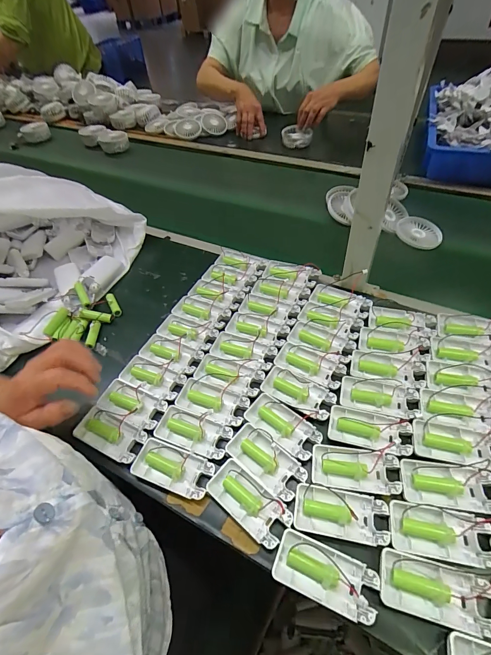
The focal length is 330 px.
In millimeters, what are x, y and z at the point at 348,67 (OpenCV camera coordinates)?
(351, -885, 1134)

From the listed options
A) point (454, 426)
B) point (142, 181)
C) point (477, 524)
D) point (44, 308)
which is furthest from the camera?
point (142, 181)

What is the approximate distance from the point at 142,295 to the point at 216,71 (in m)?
0.854

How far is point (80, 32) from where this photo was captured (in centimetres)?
121.0

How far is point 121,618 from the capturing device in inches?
9.17

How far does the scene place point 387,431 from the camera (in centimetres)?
38.7

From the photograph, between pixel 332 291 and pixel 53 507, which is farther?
pixel 332 291

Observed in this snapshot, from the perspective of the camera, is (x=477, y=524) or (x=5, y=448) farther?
(x=477, y=524)

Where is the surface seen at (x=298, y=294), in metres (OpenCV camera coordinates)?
(0.091, -0.055, 0.555)

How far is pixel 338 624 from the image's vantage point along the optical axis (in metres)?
0.696

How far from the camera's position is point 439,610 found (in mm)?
288

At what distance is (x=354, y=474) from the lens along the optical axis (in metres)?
0.364

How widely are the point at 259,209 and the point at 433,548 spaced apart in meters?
0.701

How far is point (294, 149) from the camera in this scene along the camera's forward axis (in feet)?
3.214

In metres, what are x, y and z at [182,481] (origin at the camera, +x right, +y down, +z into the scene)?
(-0.074, 0.180, 0.379)

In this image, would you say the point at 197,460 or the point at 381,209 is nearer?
the point at 197,460

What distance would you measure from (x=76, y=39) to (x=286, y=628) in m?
1.918

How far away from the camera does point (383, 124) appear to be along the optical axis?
453mm

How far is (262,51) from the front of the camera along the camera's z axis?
1.038m

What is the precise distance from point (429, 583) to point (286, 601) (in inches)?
24.74

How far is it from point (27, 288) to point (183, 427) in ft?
1.319

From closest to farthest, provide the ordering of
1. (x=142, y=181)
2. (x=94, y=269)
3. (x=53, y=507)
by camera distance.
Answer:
(x=53, y=507), (x=94, y=269), (x=142, y=181)

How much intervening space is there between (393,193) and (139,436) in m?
0.739
